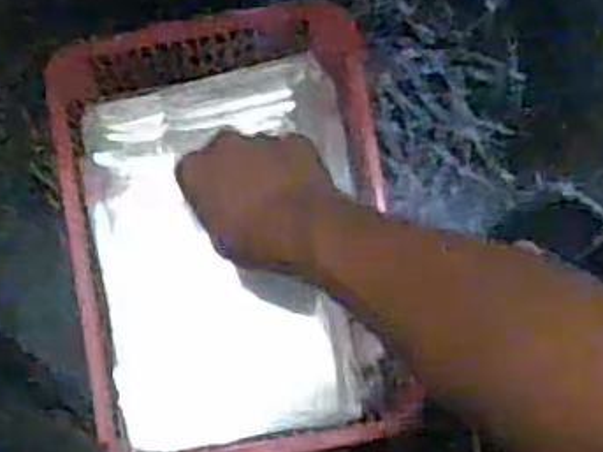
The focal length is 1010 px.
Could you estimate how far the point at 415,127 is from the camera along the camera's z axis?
2.312 feet

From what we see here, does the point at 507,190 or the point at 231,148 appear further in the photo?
the point at 507,190

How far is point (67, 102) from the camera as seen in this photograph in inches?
25.35

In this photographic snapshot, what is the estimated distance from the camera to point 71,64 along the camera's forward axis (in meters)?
0.648

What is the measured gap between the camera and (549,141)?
0.695m

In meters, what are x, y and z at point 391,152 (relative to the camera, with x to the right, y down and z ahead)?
(0.061, -0.051, 0.697)

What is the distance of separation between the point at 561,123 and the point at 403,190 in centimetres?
11.6

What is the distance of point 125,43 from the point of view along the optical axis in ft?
2.165

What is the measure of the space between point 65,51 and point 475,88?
0.921 ft

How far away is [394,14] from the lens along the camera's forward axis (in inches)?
27.96

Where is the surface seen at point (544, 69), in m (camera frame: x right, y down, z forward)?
(0.166, -0.107, 0.705)

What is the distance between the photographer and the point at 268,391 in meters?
0.627

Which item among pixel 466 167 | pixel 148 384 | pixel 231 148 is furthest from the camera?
pixel 466 167

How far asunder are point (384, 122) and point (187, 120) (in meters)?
0.139

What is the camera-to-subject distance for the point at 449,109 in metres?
0.707

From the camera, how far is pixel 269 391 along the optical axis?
62.7 centimetres

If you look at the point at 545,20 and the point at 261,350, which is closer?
the point at 261,350

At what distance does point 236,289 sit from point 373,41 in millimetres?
203

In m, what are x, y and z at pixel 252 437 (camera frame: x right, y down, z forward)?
(-0.031, 0.131, 0.623)

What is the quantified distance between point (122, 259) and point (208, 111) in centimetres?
11.3

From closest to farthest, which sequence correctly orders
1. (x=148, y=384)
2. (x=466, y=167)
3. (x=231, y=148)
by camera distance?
(x=231, y=148), (x=148, y=384), (x=466, y=167)

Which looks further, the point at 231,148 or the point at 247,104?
the point at 247,104

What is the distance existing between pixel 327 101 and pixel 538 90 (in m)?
0.148
